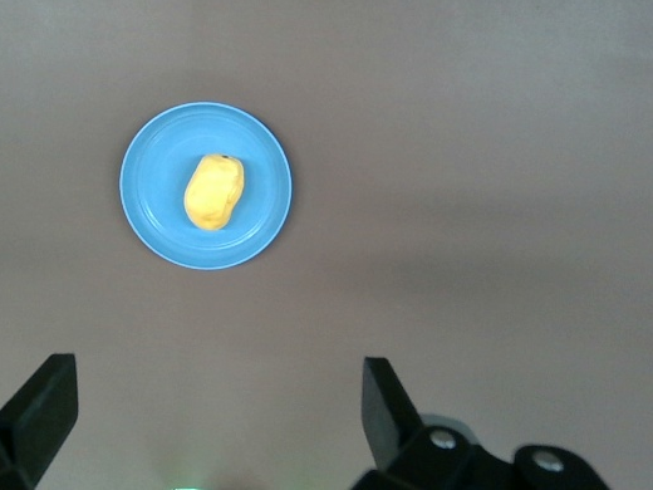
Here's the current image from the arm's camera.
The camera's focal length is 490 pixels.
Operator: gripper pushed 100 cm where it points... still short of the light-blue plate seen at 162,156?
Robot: No.
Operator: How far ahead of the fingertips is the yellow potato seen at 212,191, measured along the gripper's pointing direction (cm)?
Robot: Around 37.8 cm.
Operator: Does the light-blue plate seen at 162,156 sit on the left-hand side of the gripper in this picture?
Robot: Yes.
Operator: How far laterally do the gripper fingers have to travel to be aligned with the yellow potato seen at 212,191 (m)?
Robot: Left by 0.034 m.
